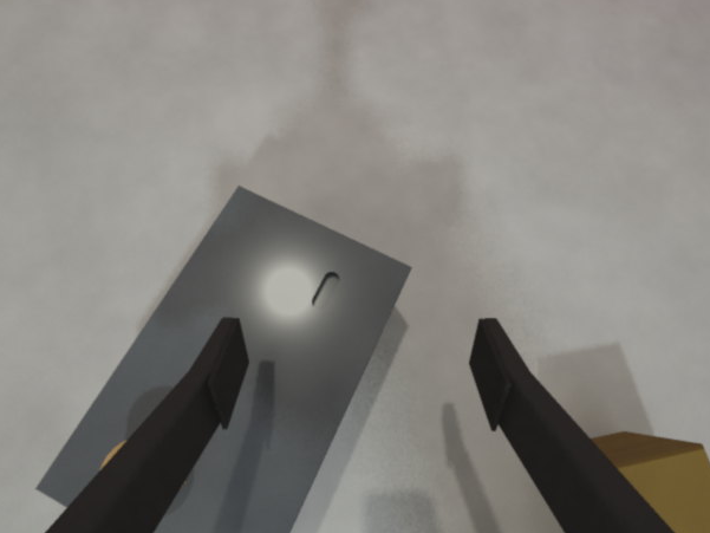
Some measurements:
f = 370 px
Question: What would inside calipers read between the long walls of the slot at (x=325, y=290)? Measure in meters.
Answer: 0.006

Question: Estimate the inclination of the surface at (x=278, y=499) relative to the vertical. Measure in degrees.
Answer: 90

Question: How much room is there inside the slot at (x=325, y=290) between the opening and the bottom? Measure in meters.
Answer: 0.004

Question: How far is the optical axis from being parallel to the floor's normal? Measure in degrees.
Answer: 18

